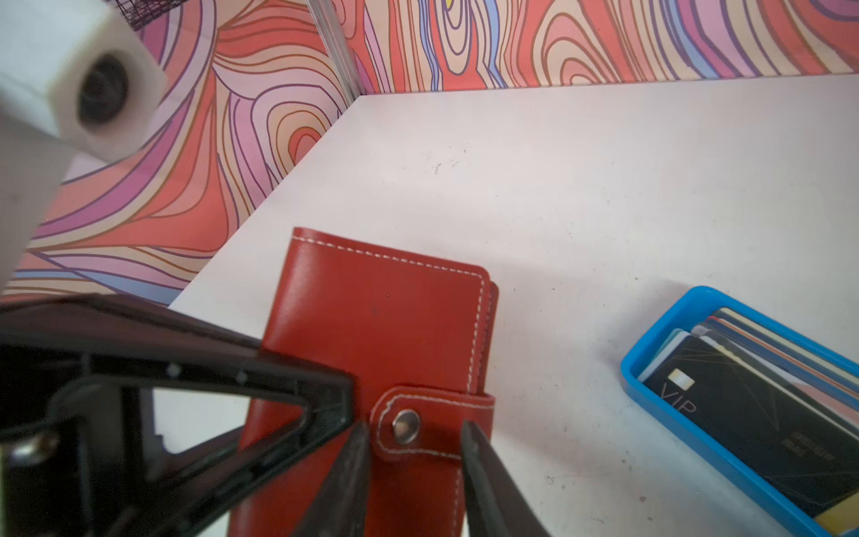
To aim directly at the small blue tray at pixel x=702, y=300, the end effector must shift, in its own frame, down.
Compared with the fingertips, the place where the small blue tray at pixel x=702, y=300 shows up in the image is higher.
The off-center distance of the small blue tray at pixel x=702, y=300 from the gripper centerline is 210 millimeters right.
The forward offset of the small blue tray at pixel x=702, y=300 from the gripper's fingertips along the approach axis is 117 millimeters.
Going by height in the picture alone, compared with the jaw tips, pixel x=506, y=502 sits lower.
